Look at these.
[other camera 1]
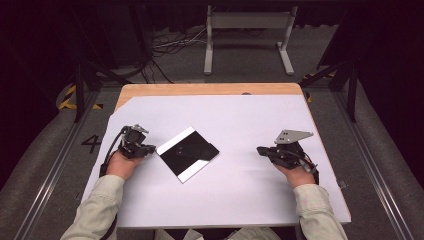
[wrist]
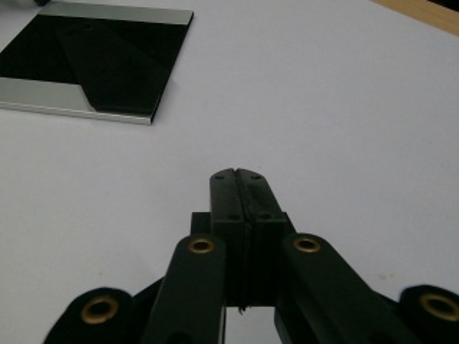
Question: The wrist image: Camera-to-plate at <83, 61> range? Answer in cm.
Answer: 25.0 cm

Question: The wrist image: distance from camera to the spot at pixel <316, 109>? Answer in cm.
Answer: 24.1 cm

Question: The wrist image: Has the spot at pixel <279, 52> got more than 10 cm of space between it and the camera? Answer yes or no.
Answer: yes

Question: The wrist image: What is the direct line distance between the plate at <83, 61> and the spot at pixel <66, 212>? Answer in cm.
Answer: 13.9 cm

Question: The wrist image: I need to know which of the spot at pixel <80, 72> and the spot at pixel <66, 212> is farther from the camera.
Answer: the spot at pixel <80, 72>

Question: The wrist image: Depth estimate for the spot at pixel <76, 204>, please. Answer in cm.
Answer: 18.3 cm

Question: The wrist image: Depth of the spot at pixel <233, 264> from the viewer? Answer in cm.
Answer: 7.8 cm

